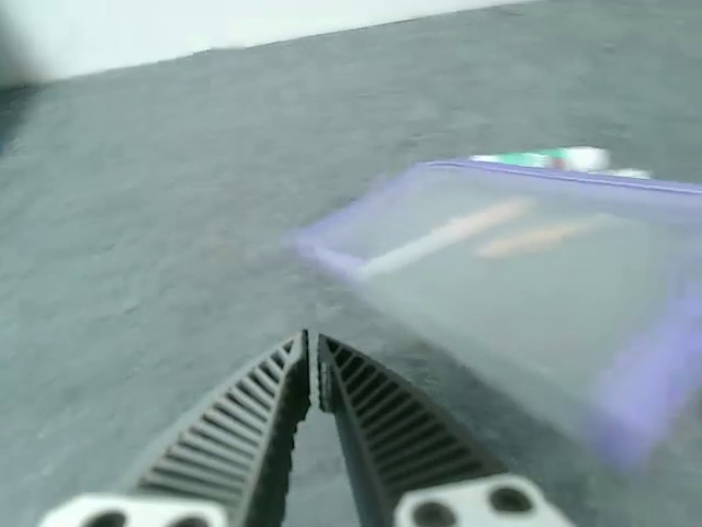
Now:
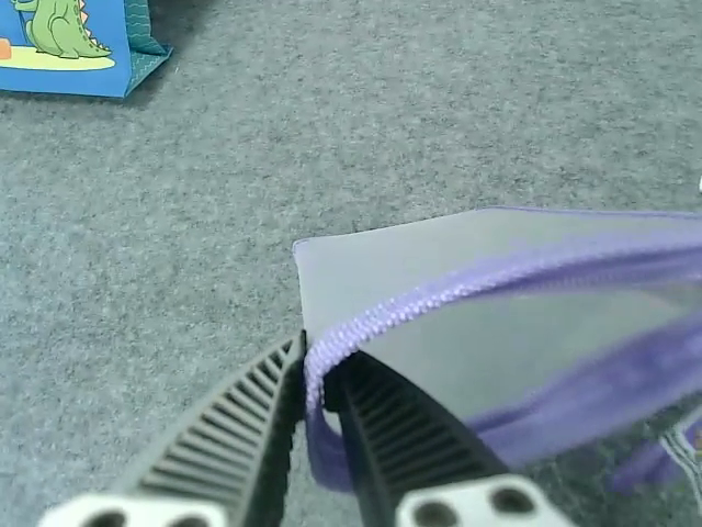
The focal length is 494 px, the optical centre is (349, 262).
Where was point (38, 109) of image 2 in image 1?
out of view
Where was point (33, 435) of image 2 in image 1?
out of view
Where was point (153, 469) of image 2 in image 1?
on the gripper
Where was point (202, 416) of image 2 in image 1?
on the gripper
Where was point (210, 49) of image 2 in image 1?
[27, 141]
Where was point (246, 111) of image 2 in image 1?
[74, 192]
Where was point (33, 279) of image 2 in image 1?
out of view
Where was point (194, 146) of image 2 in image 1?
[23, 237]
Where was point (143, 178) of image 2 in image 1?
out of view
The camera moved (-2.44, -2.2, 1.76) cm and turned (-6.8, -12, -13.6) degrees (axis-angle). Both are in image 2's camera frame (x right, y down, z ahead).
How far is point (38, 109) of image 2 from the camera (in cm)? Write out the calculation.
Same point in image 1: out of view, so can't triangulate
Depth by eye ≈ 43.3 cm
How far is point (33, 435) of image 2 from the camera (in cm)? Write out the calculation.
Same point in image 1: out of view, so can't triangulate
Depth by eye ≈ 28.1 cm
